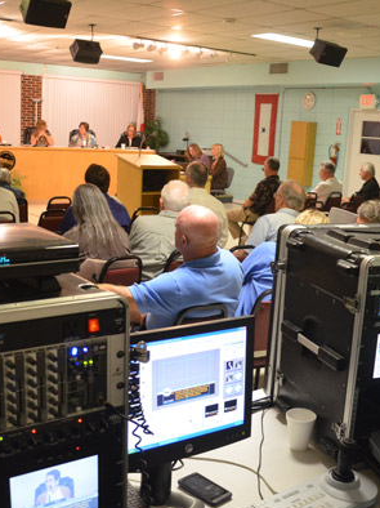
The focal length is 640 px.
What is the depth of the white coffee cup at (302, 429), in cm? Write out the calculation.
Opposite edges: (301, 407), (301, 451)
Physical span ≈ 13.5 cm
Apparent span = 451 - 407 = 44 px
Distance from the camera = focal length × physical span / apparent span = 640 × 13.5 / 44 = 196.4 cm
